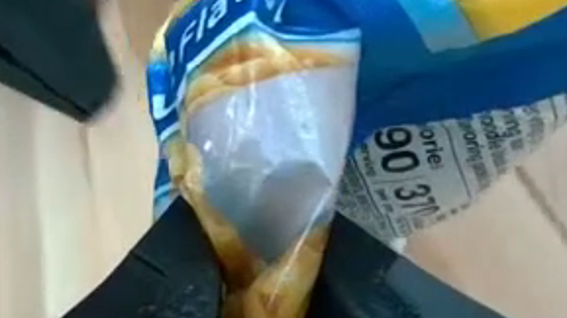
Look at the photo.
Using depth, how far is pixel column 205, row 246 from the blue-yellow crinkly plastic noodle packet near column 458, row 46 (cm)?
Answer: 4 centimetres
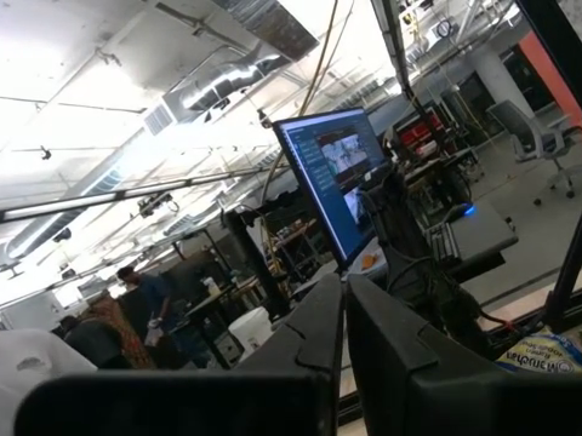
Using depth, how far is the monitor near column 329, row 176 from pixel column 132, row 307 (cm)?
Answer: 431 centimetres
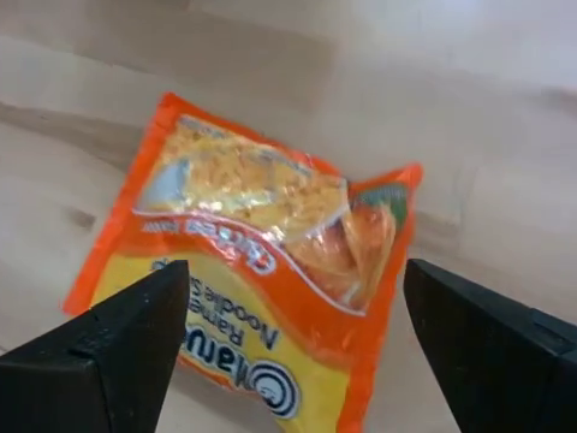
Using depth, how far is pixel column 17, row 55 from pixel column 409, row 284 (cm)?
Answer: 28 centimetres
